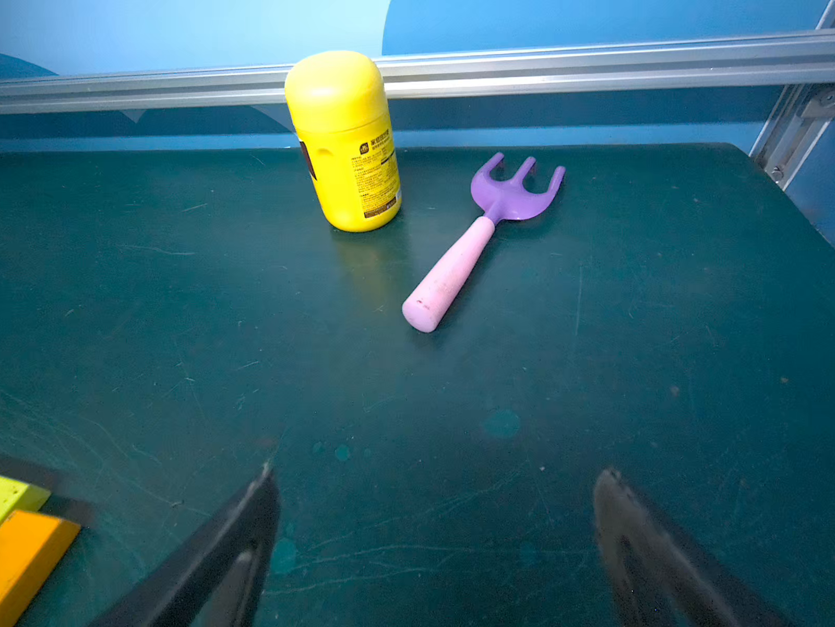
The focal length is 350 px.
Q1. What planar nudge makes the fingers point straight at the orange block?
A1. Move 18.6 centimeters left and 7.5 centimeters down to align with the orange block.

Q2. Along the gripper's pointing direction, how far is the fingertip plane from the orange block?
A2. 3.1 centimeters more.

